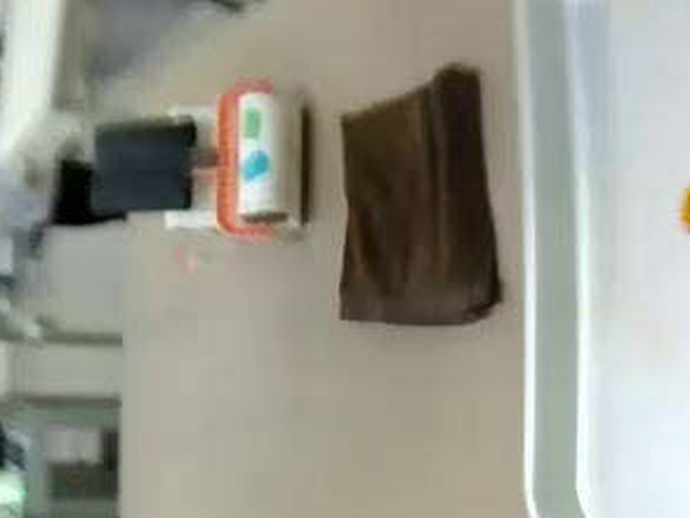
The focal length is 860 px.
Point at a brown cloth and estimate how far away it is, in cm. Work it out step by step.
Pixel: (422, 248)
Opposite edges: (421, 88), (421, 323)
Span in the image = 323 - 88 = 235 px
True span ≈ 15.7 cm
Depth = focal length * true span / span in the image = 860 * 15.7 / 235 = 57.5 cm
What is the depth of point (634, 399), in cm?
39.8
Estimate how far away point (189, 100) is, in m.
0.94
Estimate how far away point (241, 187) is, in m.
0.68
